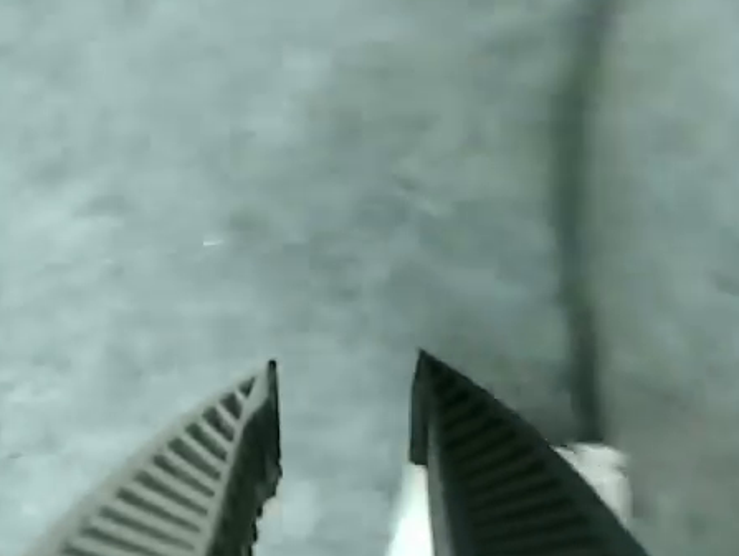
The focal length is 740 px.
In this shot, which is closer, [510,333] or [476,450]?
[476,450]

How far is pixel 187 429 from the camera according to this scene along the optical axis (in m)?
0.11

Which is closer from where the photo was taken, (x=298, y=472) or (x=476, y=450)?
(x=476, y=450)

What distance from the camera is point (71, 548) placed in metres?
0.08

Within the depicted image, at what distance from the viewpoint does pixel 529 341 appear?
140 mm

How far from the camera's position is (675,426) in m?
0.14

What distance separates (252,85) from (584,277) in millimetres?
71

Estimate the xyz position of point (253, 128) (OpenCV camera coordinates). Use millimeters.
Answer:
(-22, -29, 141)

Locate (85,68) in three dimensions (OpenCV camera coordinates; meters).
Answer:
(-0.056, -0.041, 0.145)

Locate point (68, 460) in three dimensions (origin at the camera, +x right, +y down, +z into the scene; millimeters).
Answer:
(-62, 38, 156)

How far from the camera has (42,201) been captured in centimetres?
15.0

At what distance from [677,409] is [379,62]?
0.273 ft

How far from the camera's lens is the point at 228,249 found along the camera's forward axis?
0.14m

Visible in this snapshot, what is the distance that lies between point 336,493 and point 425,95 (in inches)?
3.09

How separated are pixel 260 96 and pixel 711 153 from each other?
0.08 meters

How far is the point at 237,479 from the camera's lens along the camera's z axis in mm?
101

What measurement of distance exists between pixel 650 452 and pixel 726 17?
78 mm

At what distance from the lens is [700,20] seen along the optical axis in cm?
12.8

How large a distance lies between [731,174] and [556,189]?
0.097 feet

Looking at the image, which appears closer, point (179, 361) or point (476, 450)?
point (476, 450)

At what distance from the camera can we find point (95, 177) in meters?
0.15
